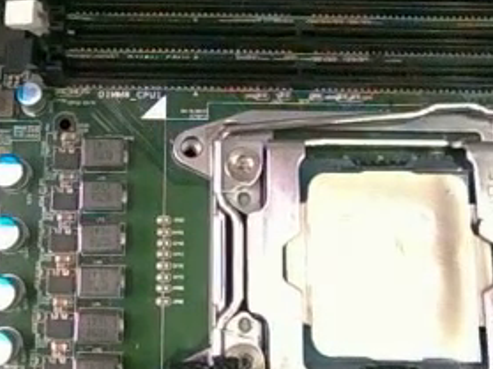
Measure the green motherboard located at (115,219) to the cpu located at (391,281), straight line. Use centimetres. Just the number. 6.6
How wide must the gripper open to fit around the cpu (centimetres)? Just the number. 4.9
What's the distance to the green motherboard from the camera position (centimetres)? Just the number. 17.1
